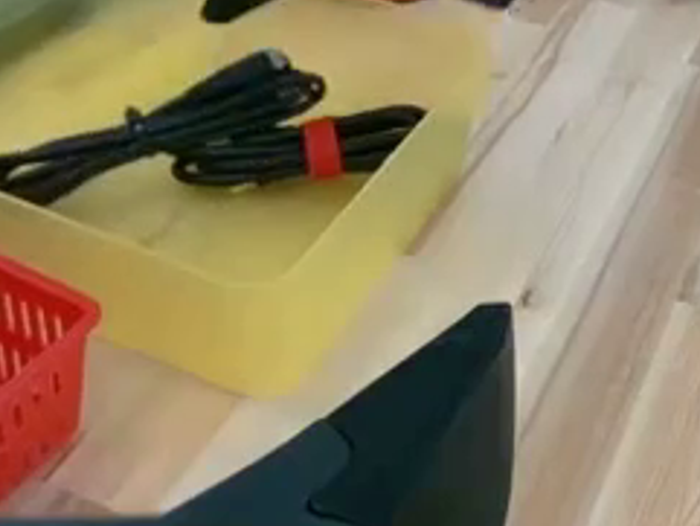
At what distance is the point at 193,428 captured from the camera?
1.173 ft

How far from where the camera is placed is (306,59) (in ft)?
1.586

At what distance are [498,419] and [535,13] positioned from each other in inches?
20.32

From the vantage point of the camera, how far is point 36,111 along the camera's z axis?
0.494 metres

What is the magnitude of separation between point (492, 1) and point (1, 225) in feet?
0.602

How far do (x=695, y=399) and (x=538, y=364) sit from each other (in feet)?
0.207

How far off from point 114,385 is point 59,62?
218 mm

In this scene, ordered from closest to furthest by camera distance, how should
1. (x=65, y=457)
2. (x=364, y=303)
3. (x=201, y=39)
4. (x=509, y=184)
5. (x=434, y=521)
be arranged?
(x=434, y=521), (x=65, y=457), (x=364, y=303), (x=509, y=184), (x=201, y=39)

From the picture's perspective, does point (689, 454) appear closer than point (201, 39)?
Yes

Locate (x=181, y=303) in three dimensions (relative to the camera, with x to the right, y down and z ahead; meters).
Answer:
(-0.053, 0.013, 0.338)

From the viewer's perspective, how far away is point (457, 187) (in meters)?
0.448

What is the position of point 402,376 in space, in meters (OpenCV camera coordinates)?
(0.005, 0.010, 0.087)

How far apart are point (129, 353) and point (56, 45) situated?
0.217 metres

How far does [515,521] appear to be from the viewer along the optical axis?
1.056 ft

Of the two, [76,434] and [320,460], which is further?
[76,434]

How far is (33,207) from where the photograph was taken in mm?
340

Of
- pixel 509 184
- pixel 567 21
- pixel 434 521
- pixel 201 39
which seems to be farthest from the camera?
pixel 567 21

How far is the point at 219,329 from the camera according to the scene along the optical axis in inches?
13.39

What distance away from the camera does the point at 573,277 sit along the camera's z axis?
1.325 feet

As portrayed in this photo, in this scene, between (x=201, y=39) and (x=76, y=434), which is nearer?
(x=76, y=434)

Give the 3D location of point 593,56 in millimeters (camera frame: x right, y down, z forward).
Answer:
(142, -121, 531)

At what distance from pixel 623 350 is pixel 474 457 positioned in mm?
309

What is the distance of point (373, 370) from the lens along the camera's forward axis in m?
0.372
